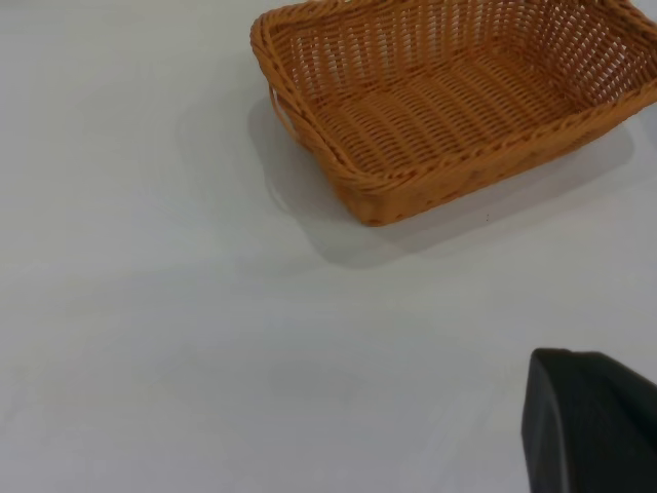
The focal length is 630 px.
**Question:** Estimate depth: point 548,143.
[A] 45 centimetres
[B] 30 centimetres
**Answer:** [A] 45 centimetres

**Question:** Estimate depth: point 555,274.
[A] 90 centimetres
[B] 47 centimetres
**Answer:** [B] 47 centimetres

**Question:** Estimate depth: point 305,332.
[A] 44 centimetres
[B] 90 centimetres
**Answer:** [A] 44 centimetres

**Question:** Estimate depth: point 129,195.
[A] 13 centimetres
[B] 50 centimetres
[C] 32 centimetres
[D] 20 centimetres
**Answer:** [B] 50 centimetres

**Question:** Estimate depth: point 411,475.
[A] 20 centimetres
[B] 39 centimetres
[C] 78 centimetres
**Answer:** [B] 39 centimetres

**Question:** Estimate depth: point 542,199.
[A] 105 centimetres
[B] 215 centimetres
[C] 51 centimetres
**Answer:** [C] 51 centimetres

